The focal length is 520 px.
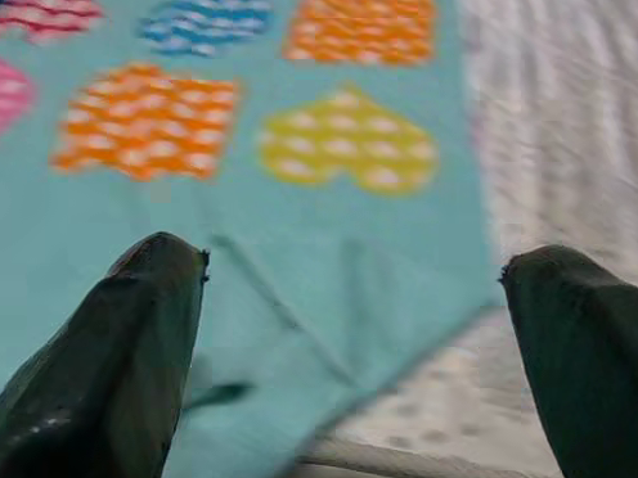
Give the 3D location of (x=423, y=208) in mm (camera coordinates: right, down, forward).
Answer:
(67, -19, 341)

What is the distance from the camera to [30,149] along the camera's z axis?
1.262 ft

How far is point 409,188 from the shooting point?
0.354m

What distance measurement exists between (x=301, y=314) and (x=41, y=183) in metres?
0.214

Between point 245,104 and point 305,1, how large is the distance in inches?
7.19

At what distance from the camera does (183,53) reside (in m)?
0.473

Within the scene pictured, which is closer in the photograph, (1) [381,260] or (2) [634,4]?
(1) [381,260]

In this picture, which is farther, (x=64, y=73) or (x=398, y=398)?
(x=64, y=73)

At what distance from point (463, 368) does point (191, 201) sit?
196mm

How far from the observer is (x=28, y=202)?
0.348 m

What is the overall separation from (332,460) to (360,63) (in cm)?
33.2

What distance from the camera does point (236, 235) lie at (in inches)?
12.72

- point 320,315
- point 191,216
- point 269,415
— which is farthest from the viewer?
point 191,216

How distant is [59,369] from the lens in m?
0.061

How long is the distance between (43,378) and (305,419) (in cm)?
19.5

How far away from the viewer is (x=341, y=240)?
32.2cm

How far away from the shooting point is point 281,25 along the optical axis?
0.504 m

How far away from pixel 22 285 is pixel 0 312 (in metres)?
0.019

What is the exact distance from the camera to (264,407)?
24.3cm

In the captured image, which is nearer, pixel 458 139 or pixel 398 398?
pixel 398 398

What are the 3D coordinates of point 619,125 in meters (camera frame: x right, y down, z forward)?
(0.229, -0.087, 0.403)

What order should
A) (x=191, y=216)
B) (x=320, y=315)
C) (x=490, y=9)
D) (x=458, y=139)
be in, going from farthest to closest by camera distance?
1. (x=490, y=9)
2. (x=458, y=139)
3. (x=191, y=216)
4. (x=320, y=315)

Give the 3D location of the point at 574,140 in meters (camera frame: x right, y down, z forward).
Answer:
(0.189, -0.073, 0.391)
